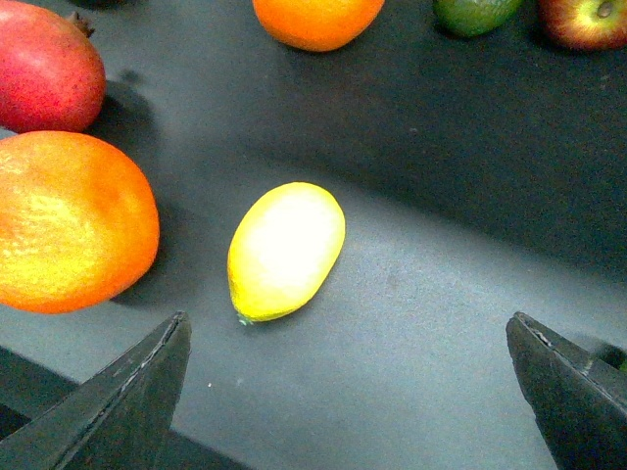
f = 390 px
Distance of the orange fruit at (69,219) from the gripper fingertips in centimetres? Answer: 14.3 centimeters from the fingertips.
Relative to the hand, does the lemon at (285,252) fall on the left or right? Answer: Left, as far as I can tell.
Along the line the hand is pointing, how far ahead of the fingertips does the lemon at (285,252) lie in centimetres? Answer: Something like 9.5 centimeters.
